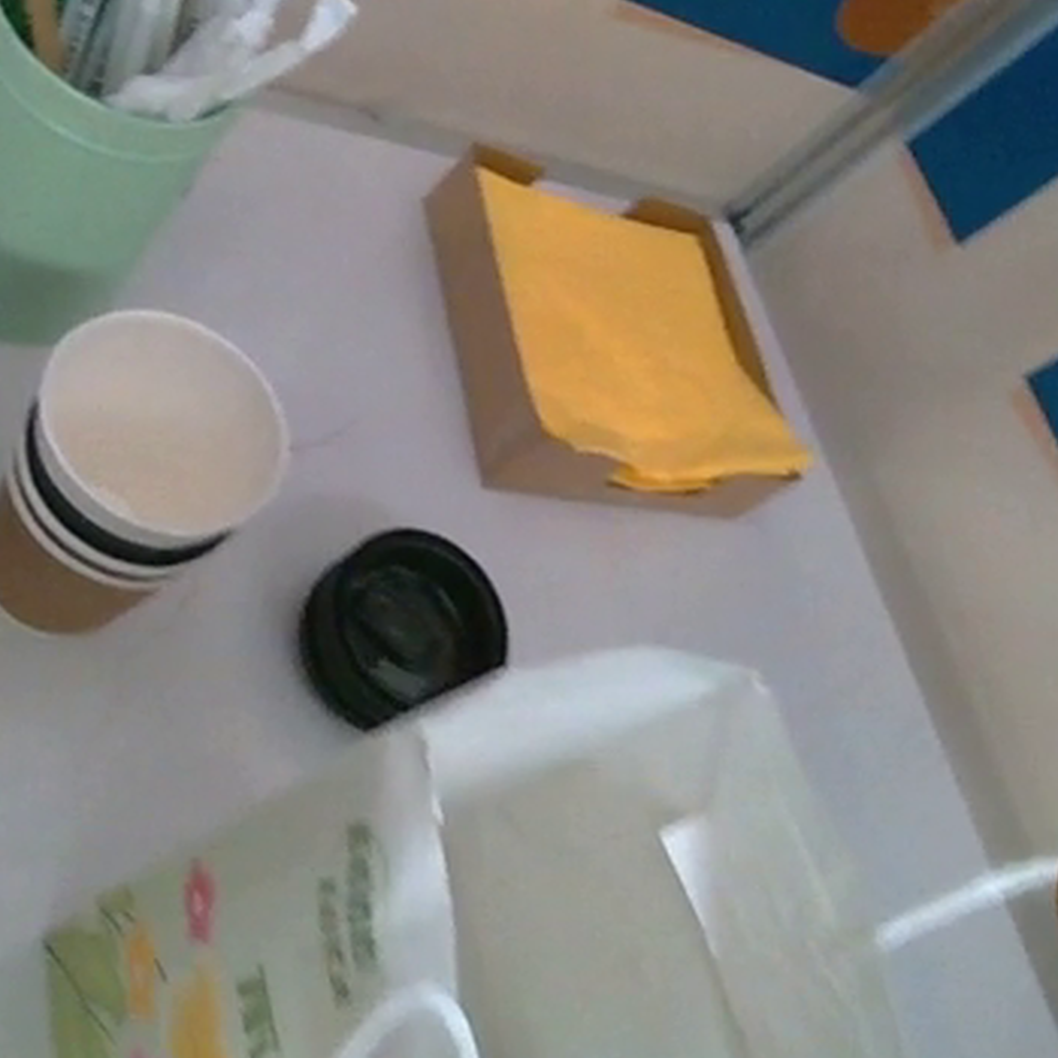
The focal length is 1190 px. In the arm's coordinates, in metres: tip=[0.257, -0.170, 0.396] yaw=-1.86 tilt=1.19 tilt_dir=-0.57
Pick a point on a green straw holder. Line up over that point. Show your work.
Green straw holder: pixel (37, 176)
Where the gripper would land: left of the image
Offset right in the image ~ -0.014 m (as if seen from straight overhead; perspective puts the point's pixel right of the landing spot)
Offset up in the image ~ 0.321 m
Image right, in the arm's axes = (cos(yaw), sin(yaw)) = (cos(-1.86), sin(-1.86)) = (-0.285, -0.958)
Image up, in the arm's axes = (-sin(yaw), cos(yaw)) = (0.958, -0.285)
Move = offset right * image right + offset up * image up = -0.014 * (-0.285, -0.958) + 0.321 * (0.958, -0.285) = (0.312, -0.078) m
New position = tip + move = (0.257, -0.170) + (0.312, -0.078) = (0.569, -0.248) m
Length of the move = sqrt(0.312**2 + (-0.078)**2) = 0.322 m
Lined up to begin with (within 0.02 m)? 0.322 >= 0.02, so no
